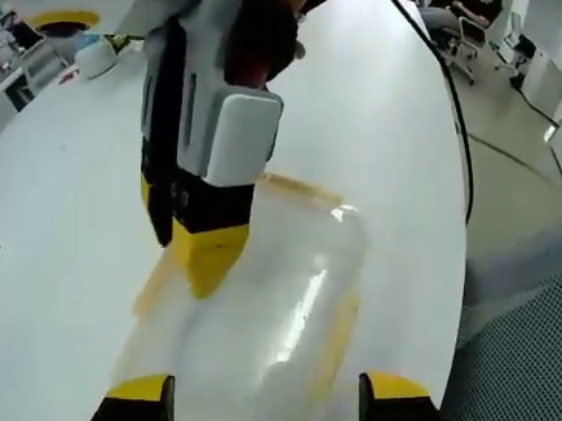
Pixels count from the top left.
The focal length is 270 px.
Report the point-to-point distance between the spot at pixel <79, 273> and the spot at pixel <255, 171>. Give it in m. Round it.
approx 0.26 metres

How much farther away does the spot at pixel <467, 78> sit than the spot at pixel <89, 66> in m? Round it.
About 1.49 metres.

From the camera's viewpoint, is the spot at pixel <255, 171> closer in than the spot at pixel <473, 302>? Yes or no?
Yes

